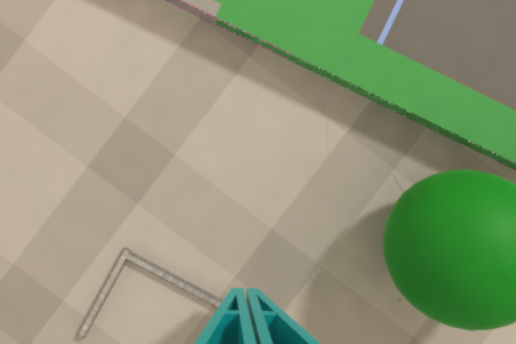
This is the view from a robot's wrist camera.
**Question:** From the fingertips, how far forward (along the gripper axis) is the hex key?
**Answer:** 0.012m

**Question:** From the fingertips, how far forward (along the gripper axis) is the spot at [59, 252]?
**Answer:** 0.014m

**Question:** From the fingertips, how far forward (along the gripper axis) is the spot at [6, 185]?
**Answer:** 0.014m

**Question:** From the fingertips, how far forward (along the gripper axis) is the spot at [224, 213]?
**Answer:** 0.015m

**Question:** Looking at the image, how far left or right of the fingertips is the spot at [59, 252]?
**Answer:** left by 0.057m

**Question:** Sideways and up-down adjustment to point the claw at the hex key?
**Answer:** left by 0.028m and up by 0.009m

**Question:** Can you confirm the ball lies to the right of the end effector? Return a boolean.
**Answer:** true

